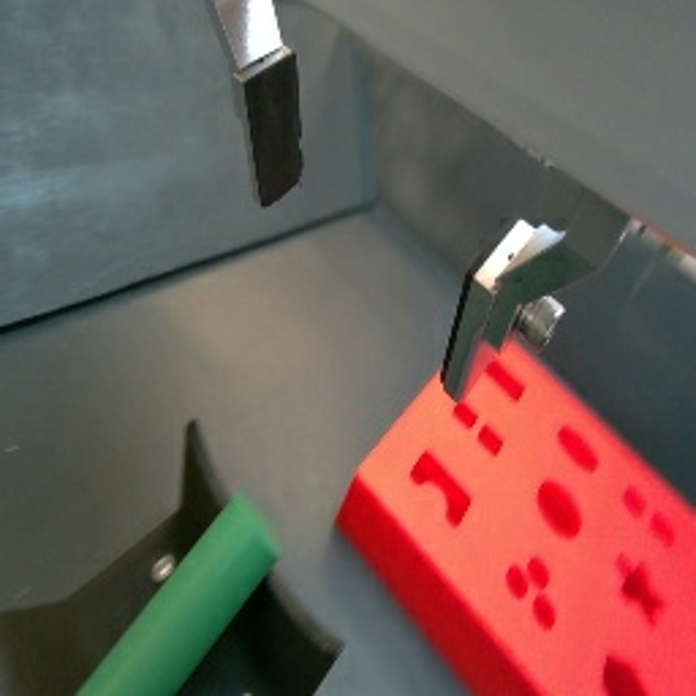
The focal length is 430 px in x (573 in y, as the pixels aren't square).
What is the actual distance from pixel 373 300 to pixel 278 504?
0.760 feet

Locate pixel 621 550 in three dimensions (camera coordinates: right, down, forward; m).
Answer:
(0.213, 0.116, 0.319)

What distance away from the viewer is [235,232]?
0.447m

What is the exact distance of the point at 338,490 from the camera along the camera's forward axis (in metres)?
0.331

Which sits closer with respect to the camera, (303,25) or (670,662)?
(670,662)

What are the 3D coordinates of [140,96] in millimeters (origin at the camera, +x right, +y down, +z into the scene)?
(-183, -173, 385)

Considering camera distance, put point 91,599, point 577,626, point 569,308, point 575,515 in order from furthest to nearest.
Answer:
point 569,308 → point 575,515 → point 577,626 → point 91,599

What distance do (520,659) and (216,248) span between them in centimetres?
36.4

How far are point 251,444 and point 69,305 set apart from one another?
0.172 meters

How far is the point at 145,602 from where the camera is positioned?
0.240 m

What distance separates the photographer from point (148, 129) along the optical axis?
38.9cm

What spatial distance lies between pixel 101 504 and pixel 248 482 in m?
0.095

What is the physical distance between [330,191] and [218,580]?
429mm

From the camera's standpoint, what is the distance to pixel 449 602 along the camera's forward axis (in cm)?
26.3

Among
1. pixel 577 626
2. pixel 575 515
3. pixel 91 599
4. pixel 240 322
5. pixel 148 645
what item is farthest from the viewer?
pixel 240 322

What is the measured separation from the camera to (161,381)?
13.11 inches

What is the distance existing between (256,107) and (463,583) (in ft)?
0.764

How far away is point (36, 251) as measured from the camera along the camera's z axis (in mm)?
324

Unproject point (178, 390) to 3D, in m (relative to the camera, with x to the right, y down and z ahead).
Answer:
(-0.128, 0.025, 0.334)

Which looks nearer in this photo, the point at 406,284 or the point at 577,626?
the point at 577,626

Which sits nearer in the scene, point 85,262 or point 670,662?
point 670,662

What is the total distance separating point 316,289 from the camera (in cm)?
46.3

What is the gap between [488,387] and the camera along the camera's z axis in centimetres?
37.7
